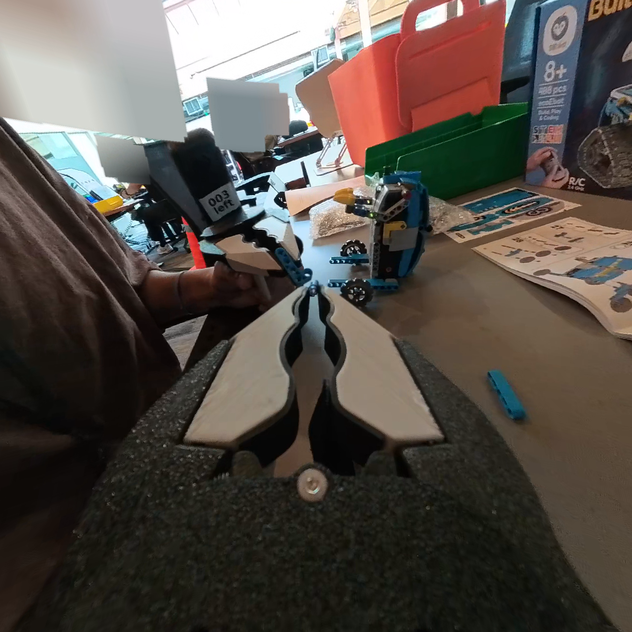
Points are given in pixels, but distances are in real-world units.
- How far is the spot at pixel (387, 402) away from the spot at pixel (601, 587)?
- I get 15.6 cm.
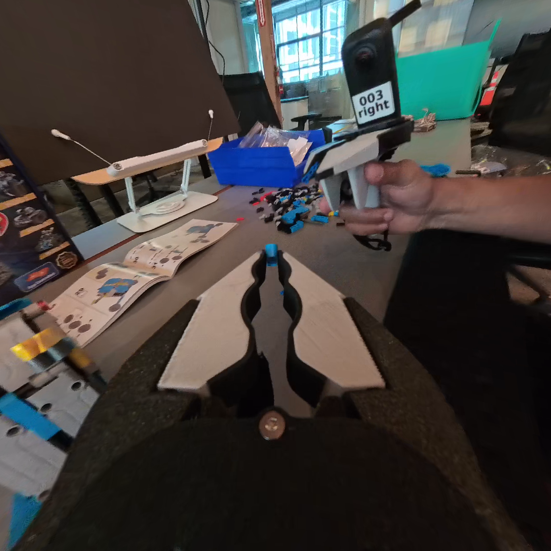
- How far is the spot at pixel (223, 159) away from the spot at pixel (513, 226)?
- I get 63.9 cm.
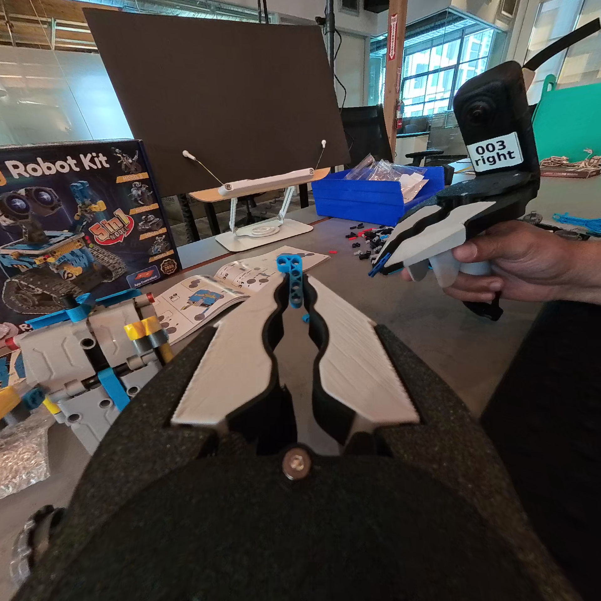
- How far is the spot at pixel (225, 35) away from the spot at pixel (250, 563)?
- I get 70.1 cm.
